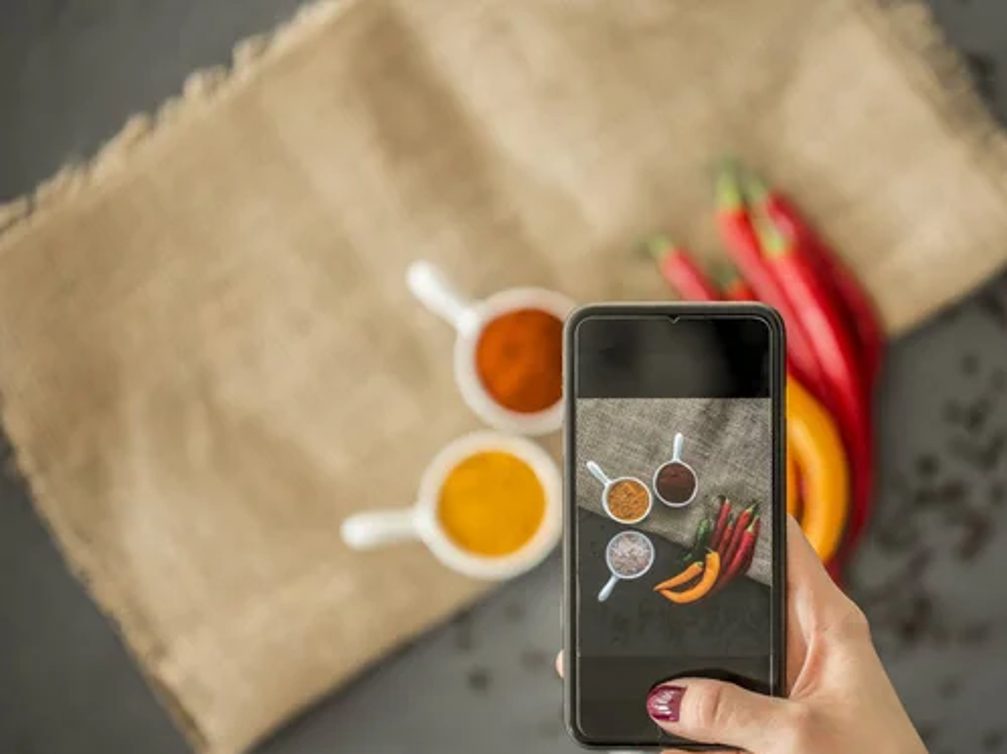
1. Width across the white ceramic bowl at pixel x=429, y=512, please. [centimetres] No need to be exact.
Approx. 6 cm.
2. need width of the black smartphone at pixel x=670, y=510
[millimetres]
Approx. 80 mm.
